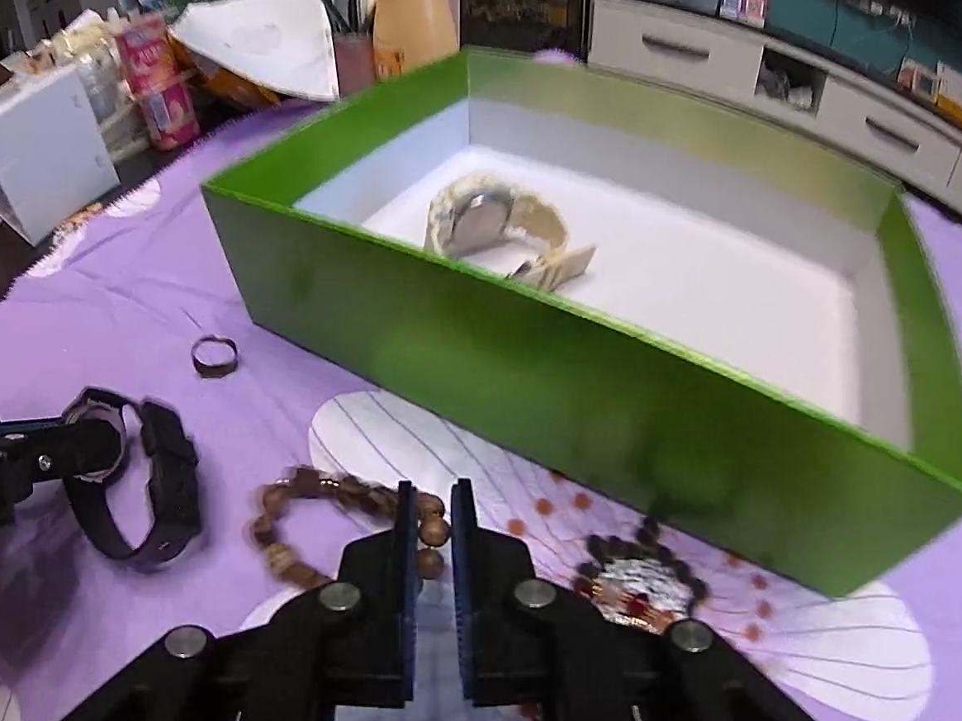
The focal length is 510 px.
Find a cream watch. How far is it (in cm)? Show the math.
Position in the image: (478, 211)
Endpoints: (431, 203), (590, 257)
Apparent span = √((590 - 431)² + (257 - 203)²) = 168 px
Physical span ≈ 7.6 cm
Distance from the camera = focal length × physical span / apparent span = 510 × 7.6 / 168 = 23.1 cm
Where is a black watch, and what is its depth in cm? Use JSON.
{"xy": [176, 506], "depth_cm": 13.8}
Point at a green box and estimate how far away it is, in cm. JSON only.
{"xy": [826, 499], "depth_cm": 10.2}
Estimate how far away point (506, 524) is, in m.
0.158
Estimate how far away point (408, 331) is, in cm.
15.9
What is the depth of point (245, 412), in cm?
19.1
